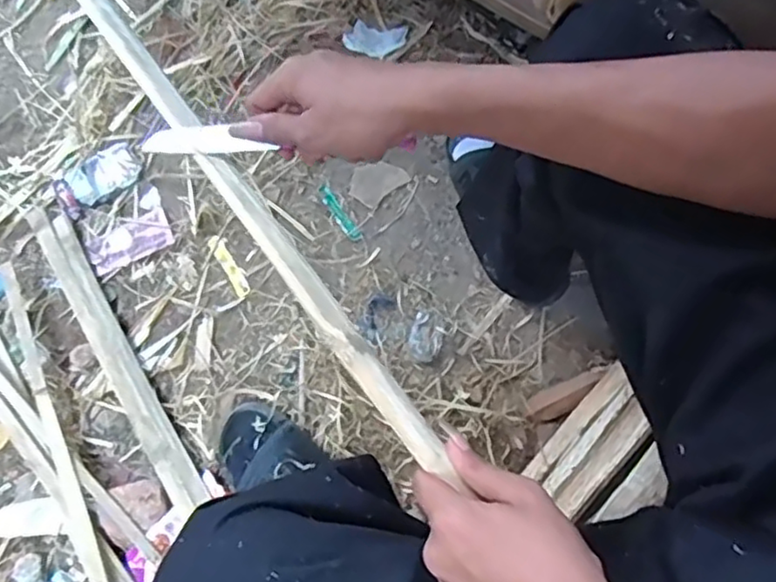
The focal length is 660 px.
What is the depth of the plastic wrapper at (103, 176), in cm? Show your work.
Endpoints: (59, 203), (136, 154)
Physical span ≈ 12.9 cm
Span in the image = √((136 - 59)² + (203 - 154)²) = 91 px
Distance from the camera = focal length · physical span / span in the image = 660 · 12.9 / 91 = 93.6 cm
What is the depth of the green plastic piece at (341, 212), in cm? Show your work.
Endpoints: (321, 187), (357, 240)
Physical span ≈ 8.9 cm
Span in the image = √((357 - 321)² + (240 - 187)²) = 64 px
Distance from the camera = focal length · physical span / span in the image = 660 · 8.9 / 64 = 91.8 cm
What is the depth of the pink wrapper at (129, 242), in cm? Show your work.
Endpoints: (90, 261), (168, 223)
Physical span ≈ 12.1 cm
Span in the image = √((168 - 90)² + (261 - 223)²) = 87 px
Distance from the camera = focal length · physical span / span in the image = 660 · 12.1 / 87 = 91.8 cm
